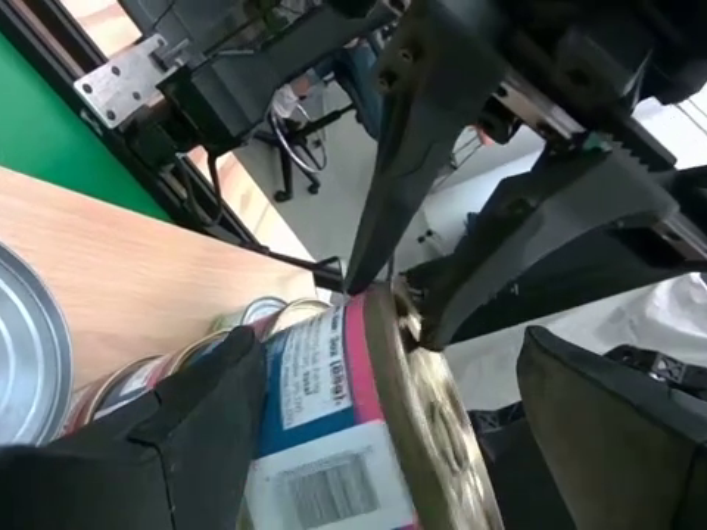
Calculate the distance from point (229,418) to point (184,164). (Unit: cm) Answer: About 50.7 cm
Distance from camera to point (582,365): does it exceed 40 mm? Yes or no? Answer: Yes
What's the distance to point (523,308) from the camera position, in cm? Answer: About 55.5 cm
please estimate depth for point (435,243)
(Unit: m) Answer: About 4.049 m
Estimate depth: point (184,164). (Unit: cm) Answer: About 53.5 cm
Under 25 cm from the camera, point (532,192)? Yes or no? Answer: Yes
